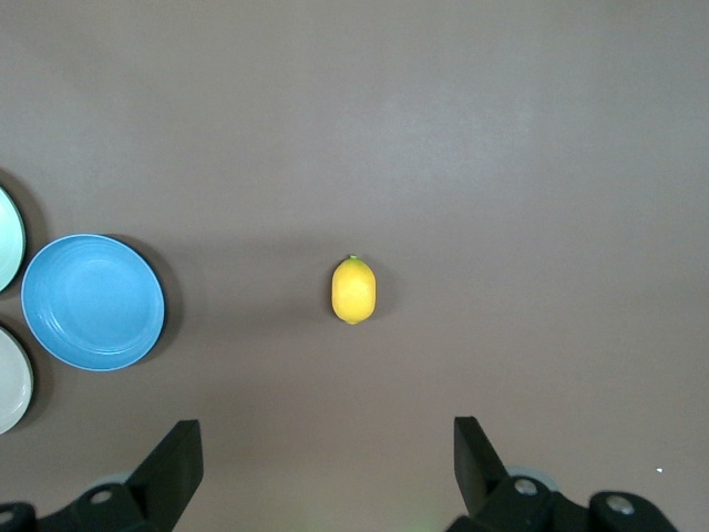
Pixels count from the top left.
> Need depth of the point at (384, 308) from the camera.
62 centimetres
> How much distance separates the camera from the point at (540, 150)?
58 centimetres
